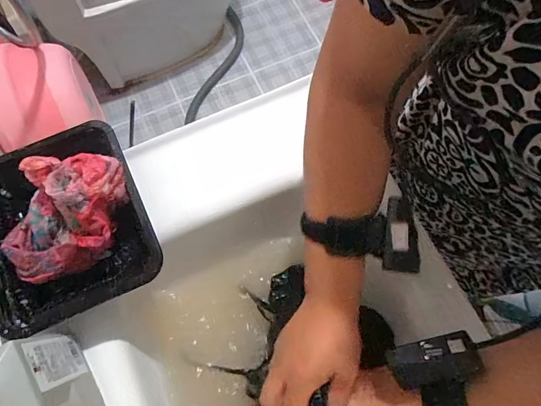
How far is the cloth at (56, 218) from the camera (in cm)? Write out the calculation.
Endpoints: (41, 156), (41, 284)
Physical size: about 13.3 cm
Apparent size = 284 - 156 = 128 px
Focal length: about 370 px
Depth = focal length * physical size / apparent size = 370 * 13.3 / 128 = 38.4 cm
